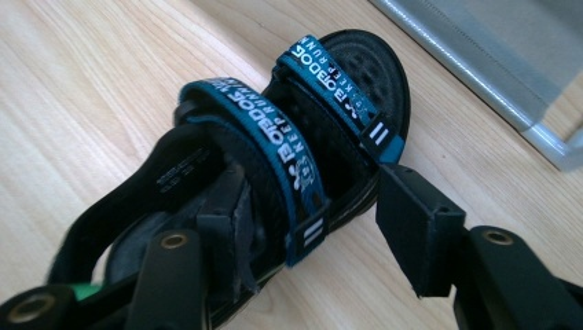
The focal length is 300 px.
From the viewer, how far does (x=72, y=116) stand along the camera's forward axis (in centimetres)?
17.9

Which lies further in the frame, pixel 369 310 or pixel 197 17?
pixel 197 17

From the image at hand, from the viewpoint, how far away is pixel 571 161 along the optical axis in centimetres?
17.6

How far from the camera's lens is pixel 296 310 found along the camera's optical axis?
16.7 cm

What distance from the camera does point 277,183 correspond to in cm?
8.7

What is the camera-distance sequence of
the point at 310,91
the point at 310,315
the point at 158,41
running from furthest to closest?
the point at 158,41, the point at 310,315, the point at 310,91

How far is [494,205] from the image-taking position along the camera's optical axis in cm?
18.0

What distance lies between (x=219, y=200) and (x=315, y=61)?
0.229ft

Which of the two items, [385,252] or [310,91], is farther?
[385,252]

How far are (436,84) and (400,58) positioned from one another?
0.093 ft

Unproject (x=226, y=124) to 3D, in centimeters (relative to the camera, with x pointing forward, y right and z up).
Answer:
(8.9, -1.9, 1.2)

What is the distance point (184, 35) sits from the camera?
0.621ft

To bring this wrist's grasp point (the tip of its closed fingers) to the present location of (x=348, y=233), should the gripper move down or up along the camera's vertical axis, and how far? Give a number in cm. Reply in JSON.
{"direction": "down", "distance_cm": 3.3}

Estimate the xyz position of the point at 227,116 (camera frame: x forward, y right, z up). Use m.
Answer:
(0.089, -0.019, 0.014)

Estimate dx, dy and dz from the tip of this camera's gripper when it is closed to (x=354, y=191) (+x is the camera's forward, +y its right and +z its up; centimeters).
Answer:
(0.6, 1.6, -0.4)

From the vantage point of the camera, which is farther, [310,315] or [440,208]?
[310,315]

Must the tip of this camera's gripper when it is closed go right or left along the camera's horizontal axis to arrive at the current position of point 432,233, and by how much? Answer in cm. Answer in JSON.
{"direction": "right", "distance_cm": 2.5}

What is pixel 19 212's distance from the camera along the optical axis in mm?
169

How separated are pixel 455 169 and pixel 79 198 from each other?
0.737 feet

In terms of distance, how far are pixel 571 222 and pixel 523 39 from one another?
0.120 meters

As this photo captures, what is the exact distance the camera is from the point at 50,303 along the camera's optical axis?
0.172 feet

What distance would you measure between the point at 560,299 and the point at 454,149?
14.9 cm

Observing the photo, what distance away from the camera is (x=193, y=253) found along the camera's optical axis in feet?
0.202

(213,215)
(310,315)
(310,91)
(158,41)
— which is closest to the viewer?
(213,215)

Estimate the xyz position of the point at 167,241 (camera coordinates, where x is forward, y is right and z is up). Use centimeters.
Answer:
(6.6, -2.7, -1.7)

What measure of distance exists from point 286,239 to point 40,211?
15.9 cm

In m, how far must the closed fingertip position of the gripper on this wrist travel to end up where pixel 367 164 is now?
0.024
